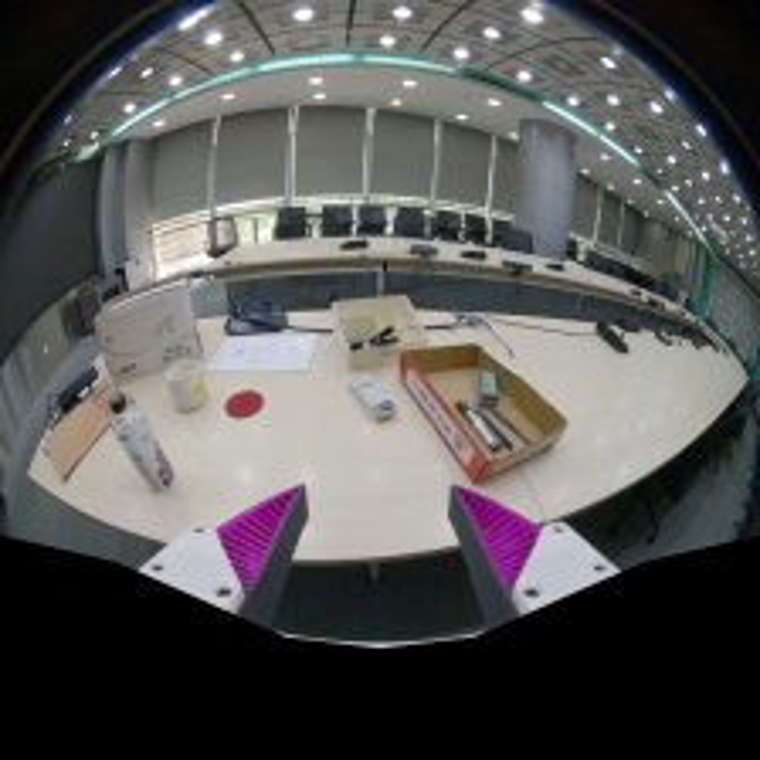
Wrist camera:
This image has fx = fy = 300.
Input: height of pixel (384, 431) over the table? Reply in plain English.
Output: Its height is 0.0 inches.
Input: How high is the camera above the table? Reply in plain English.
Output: The camera is at 16.1 inches.
